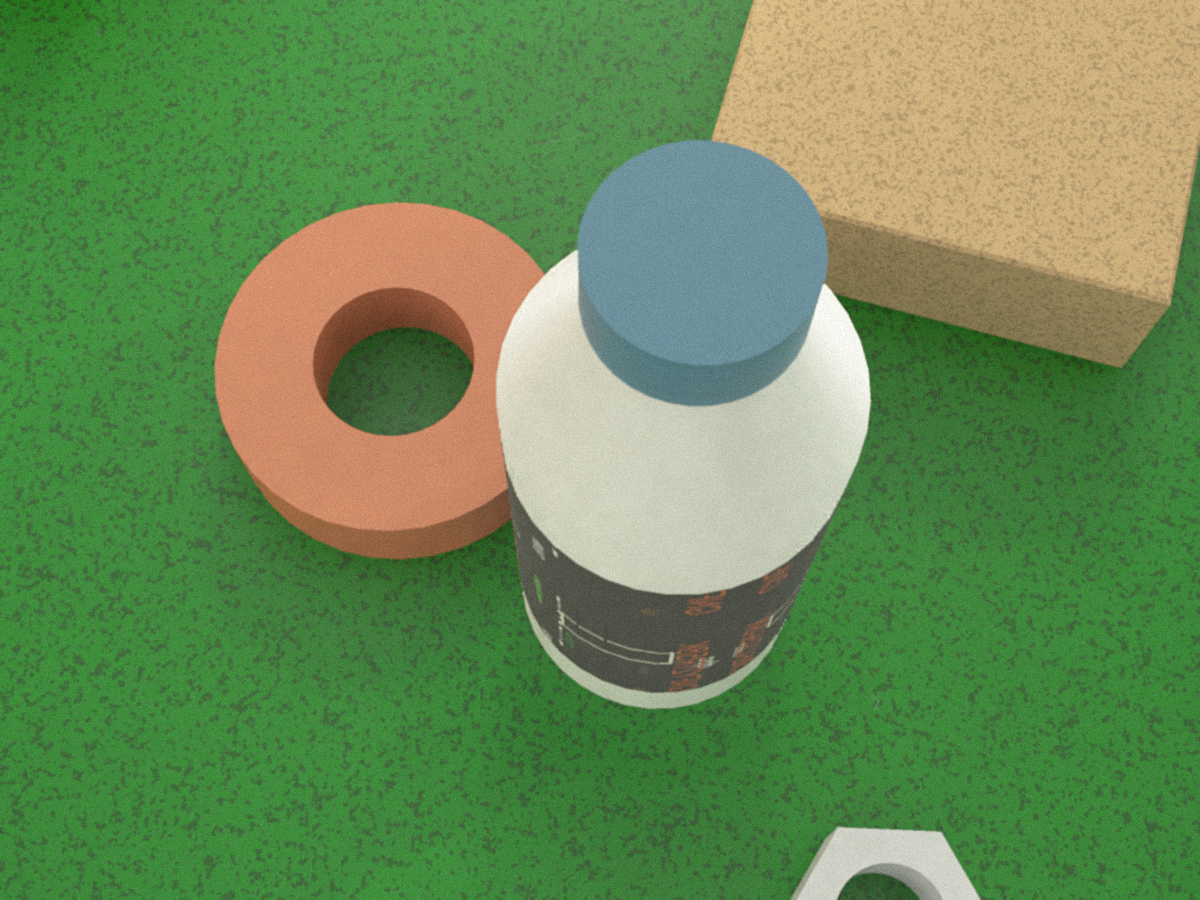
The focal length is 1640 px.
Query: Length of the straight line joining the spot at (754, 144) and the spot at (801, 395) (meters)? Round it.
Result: 0.12 metres
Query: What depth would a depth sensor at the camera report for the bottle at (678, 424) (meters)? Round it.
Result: 0.21 metres
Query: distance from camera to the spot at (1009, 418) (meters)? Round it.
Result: 0.34 metres
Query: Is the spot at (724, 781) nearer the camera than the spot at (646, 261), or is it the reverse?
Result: the spot at (646, 261)
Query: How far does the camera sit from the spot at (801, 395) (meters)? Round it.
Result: 0.21 metres
